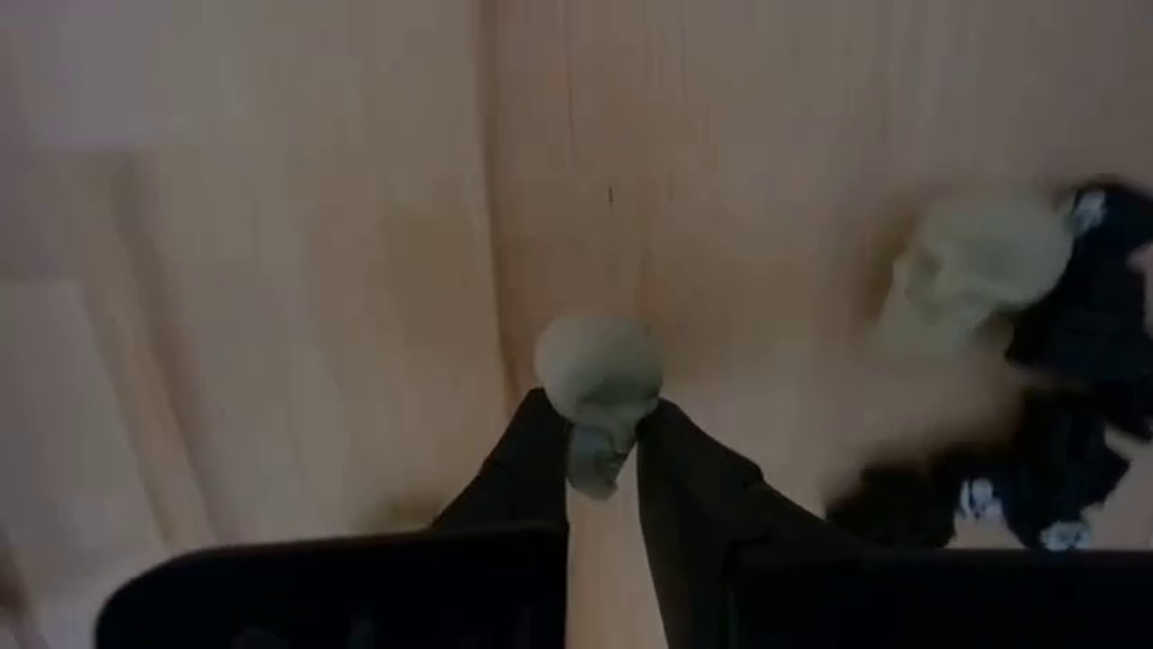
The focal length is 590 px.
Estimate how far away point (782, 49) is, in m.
0.10
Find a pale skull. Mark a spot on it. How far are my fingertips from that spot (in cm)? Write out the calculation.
Where the fingertips would meet: pixel (635, 431), depth ~ 11.0 cm
Pale skull: pixel (979, 267), depth ~ 9.6 cm
Ahead = object depth - fingertip depth = 9.6 - 11.0 = -1.4 cm
Right of the fingertips ~ 5.6 cm
Down from the fingertips ~ -2.9 cm
Distance = sqrt(ahead**2 + right**2 + down**2) = sqrt((-1.4)**2 + 5.6**2 + (-2.9)**2) = 6.5 cm
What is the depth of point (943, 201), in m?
0.10
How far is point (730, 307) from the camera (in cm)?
11.7
